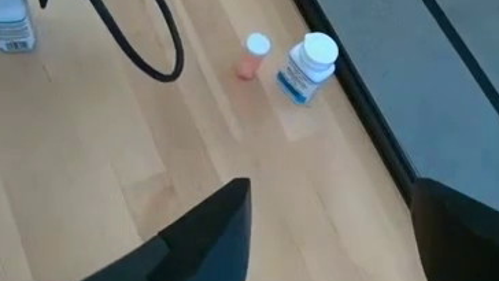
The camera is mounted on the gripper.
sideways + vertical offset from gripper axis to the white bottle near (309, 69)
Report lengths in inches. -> 0.6 inches to the right; 2.0 inches down.
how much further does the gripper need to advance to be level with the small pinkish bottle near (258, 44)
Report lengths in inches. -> 15.1 inches.
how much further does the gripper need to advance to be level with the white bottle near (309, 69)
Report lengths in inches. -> 14.8 inches.
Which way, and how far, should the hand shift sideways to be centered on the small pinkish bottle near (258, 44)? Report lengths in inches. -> 1.6 inches to the left.
